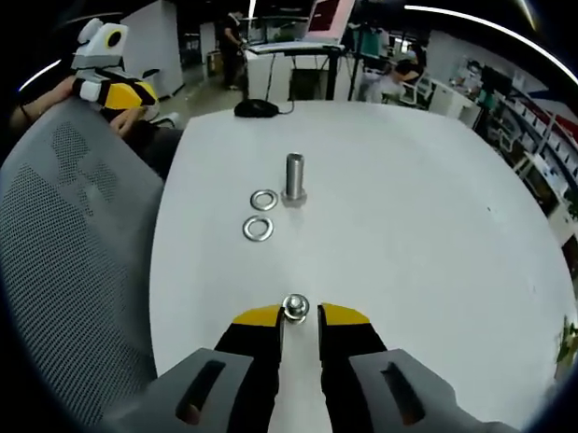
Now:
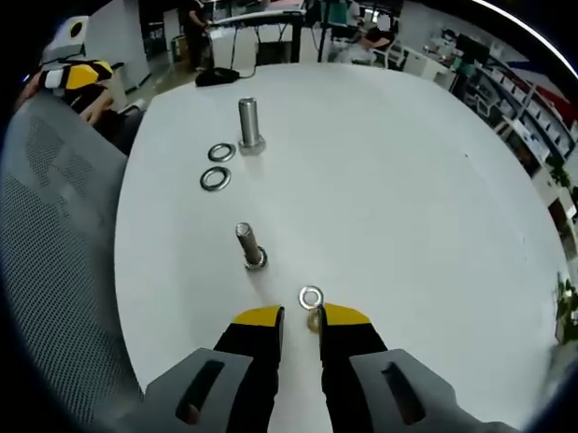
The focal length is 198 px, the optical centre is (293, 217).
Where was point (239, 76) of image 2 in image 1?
[278, 112]
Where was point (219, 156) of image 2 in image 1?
[261, 203]
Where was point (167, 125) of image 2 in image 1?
[206, 156]
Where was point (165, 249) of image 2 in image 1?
[206, 291]
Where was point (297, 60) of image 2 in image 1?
[331, 93]
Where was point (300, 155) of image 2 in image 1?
[339, 212]
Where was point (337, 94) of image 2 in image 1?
[373, 141]
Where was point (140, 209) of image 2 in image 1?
[179, 245]
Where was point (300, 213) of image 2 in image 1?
[336, 272]
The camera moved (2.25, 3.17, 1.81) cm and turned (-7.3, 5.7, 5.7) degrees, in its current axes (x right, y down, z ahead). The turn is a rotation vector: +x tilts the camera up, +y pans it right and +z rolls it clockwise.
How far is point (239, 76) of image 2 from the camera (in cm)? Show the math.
Same point in image 1: (278, 112)
Lens distortion: too large to triangulate
Depth ≈ 36.8 cm
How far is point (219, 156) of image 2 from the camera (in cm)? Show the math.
Same point in image 1: (261, 203)
Lens distortion: too large to triangulate
Depth ≈ 22.2 cm
